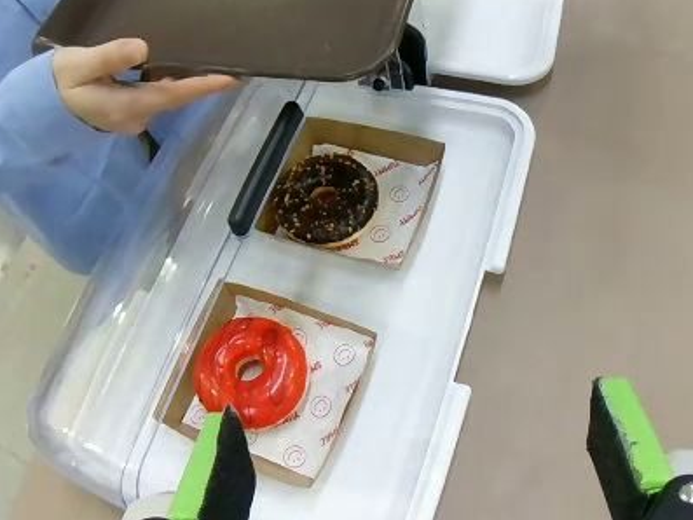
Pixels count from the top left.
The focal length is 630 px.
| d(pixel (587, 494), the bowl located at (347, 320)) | not in this picture |
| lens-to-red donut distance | 49.3 centimeters |
